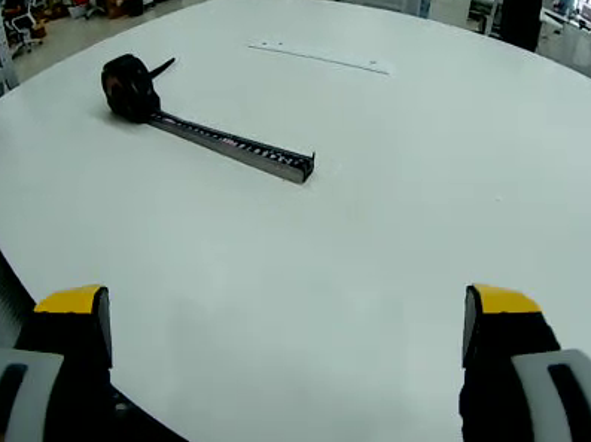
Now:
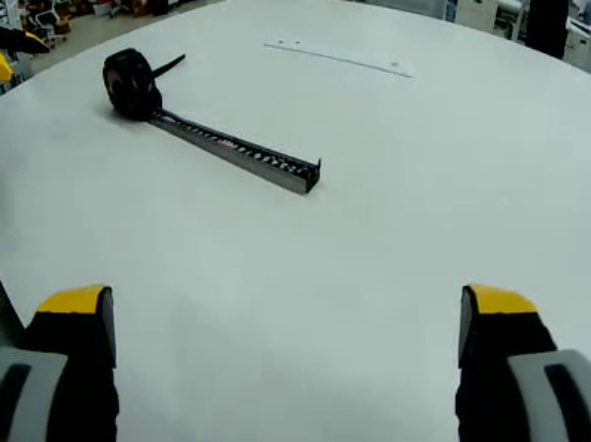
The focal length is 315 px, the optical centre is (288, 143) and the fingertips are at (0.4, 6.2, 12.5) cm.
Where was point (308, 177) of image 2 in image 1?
[304, 168]
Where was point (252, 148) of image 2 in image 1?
[251, 144]
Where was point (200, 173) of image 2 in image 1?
[198, 170]
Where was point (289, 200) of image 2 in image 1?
[288, 189]
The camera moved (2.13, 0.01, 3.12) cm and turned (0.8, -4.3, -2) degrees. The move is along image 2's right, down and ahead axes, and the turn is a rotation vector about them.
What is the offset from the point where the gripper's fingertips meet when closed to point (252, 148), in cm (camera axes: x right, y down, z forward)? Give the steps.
In image 1: (251, 144)
Lens distortion: small
Corrected for the turn = (251, 144) rotated by (-0.8, 4.3, 2) degrees = (275, 148)
Disparity in x = 275 - 252 = 23 px
Pixels from centre = 275 - 288 = -13 px
Depth = (focal length * move right - pixels from centre * move ahead) / disparity = (315 * 2.13 - (-13) * 3.12) / 23 = (670.95 - (-40.56)) / 23 = 711.51 / 23 = 30.9 cm
Right of the camera = (x - centre x) * depth / focal length = (252 - 288) * 30.9 / 315 = -3.5 cm
Down from the camera = (y - centre y) * depth / focal length = (148 - 143) * 30.9 / 315 = 0.5 cm
Offset = (right, down, depth) - fingertips = (-3.5, 0.5, 30.9) - (0.4, 6.2, 12.5) = (-3.9, -5.7, 18.4) cm
Between the fingers? no
